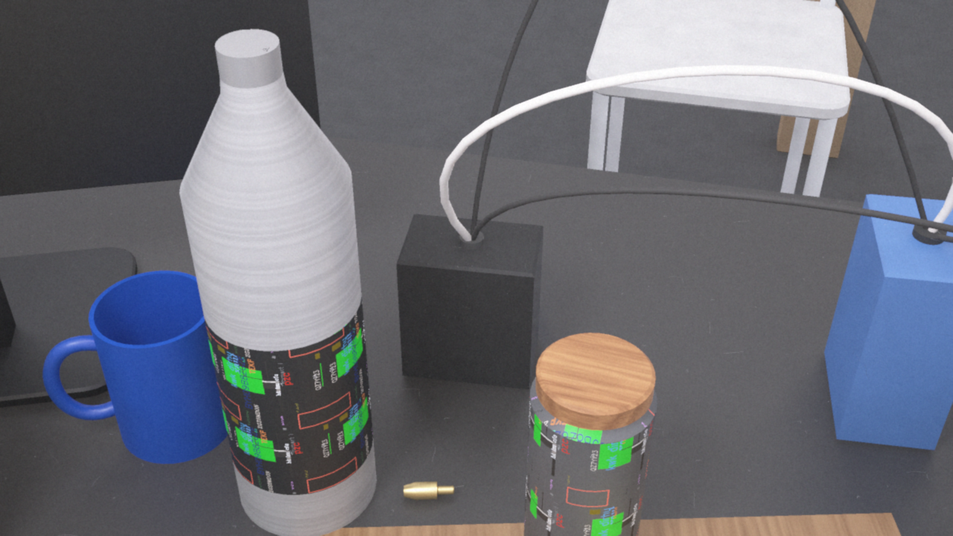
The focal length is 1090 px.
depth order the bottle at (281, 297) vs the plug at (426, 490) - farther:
the plug
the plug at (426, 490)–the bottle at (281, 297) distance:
19.6 centimetres
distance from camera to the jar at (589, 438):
56.0 centimetres
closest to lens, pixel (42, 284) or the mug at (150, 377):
the mug at (150, 377)
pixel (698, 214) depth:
94.6 centimetres
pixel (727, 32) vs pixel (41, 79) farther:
pixel (727, 32)
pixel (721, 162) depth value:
249.4 centimetres
